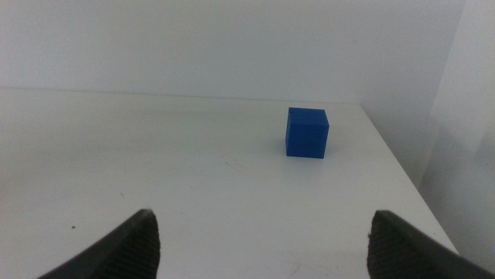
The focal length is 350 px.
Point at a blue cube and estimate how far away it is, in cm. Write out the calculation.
Location: (306, 135)
Opposite edges: (305, 156), (309, 108)
Apparent size = sqrt((309 - 305)^2 + (156 - 108)^2) = 48 px
True size ≈ 6.8 cm
Depth = focal length * true size / apparent size = 350 * 6.8 / 48 = 49.6 cm
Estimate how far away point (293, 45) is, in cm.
60.2
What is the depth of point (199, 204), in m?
0.376
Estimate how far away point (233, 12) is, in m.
0.581
